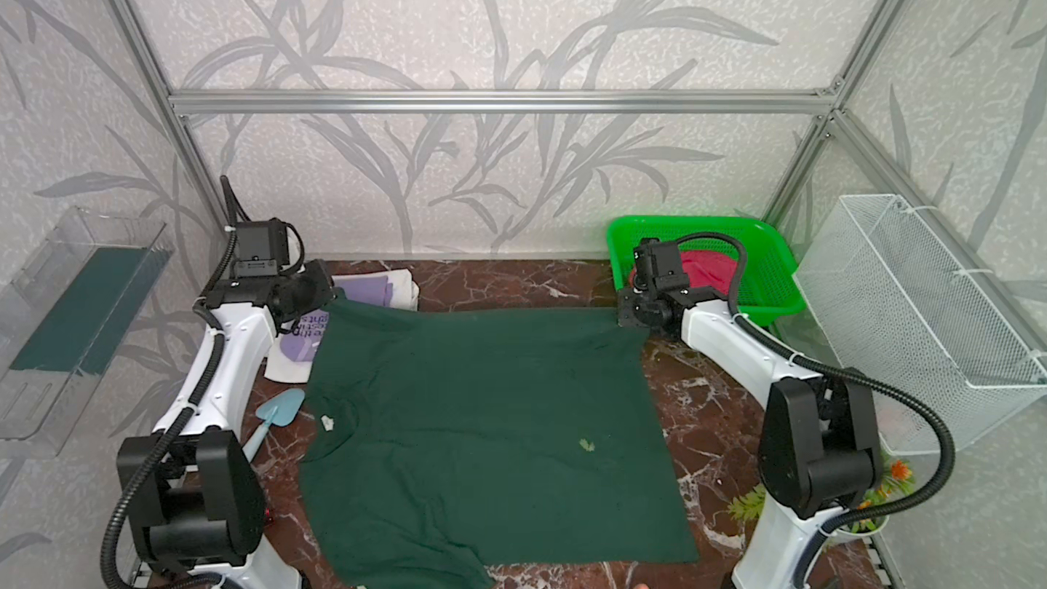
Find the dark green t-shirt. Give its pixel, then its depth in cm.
(417, 486), 89.1 cm
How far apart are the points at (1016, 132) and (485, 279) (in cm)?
86.1
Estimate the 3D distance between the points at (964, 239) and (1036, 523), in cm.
37.1
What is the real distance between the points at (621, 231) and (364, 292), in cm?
57.8
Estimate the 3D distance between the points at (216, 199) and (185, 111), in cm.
20.5
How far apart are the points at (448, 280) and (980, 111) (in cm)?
90.9
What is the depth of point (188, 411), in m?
0.481
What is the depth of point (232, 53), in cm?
92.6
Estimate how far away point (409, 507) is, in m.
0.870
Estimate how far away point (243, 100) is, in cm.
96.3
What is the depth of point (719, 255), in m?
1.215
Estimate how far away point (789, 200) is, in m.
1.128
